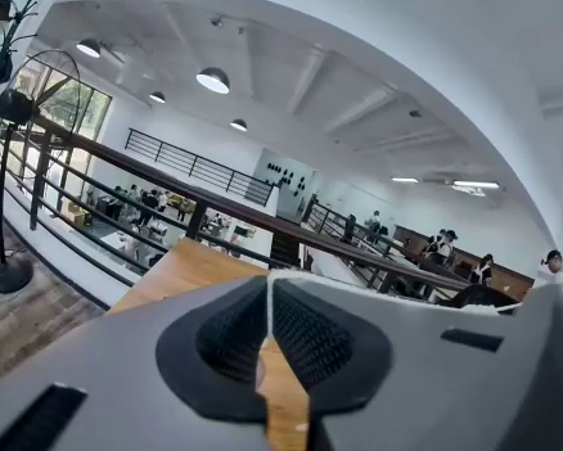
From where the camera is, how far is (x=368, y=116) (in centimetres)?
393.5

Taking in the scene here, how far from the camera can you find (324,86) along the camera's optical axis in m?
3.551

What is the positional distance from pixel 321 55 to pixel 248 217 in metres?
3.386

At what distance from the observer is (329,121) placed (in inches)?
201.59

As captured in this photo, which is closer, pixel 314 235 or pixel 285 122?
pixel 314 235

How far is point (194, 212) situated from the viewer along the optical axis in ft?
3.238

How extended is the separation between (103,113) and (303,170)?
7112mm

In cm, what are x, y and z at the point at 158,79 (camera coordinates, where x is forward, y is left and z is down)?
(384.9, 350.1, -402.8)

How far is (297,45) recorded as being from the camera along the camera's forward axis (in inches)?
97.99

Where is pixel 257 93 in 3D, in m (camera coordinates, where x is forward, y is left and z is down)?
(4.689, 0.651, -3.775)

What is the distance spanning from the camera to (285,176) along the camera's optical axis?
267.13 inches

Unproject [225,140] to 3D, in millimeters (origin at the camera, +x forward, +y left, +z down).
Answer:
(5858, 1870, -2801)

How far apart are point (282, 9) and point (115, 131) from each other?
6906 mm

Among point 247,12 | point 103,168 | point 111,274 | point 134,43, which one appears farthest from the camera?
point 103,168

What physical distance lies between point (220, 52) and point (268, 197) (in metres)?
4.591

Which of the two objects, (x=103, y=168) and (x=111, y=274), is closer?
(x=111, y=274)

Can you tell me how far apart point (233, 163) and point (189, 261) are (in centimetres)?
593.3

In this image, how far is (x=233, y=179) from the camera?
6.247m

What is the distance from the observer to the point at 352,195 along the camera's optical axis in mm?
6854

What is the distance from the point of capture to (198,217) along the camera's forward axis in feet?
3.260

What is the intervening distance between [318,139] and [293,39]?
3.771 meters

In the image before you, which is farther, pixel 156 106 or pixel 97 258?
pixel 156 106

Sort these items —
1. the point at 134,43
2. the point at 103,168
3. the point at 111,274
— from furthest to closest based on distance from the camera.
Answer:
the point at 103,168
the point at 134,43
the point at 111,274
